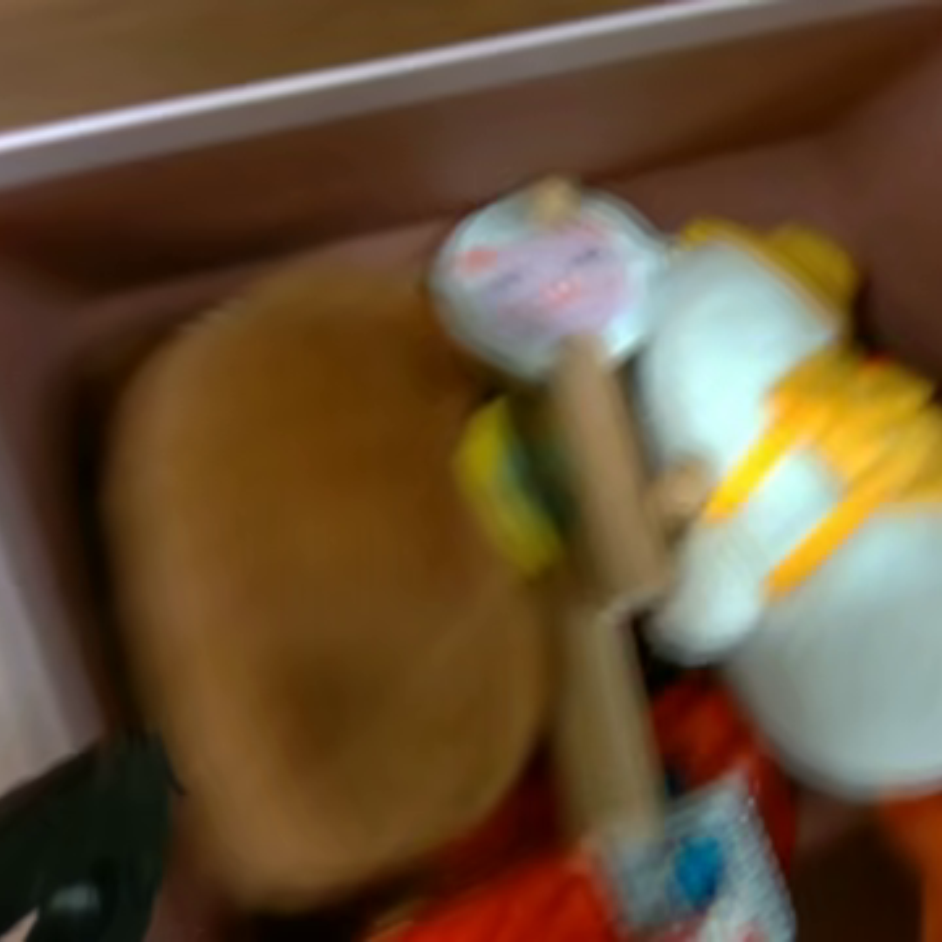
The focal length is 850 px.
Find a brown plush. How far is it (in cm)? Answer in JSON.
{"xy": [333, 626], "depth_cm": 13.6}
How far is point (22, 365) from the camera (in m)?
0.15
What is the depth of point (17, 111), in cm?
18.9
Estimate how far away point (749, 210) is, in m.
0.23
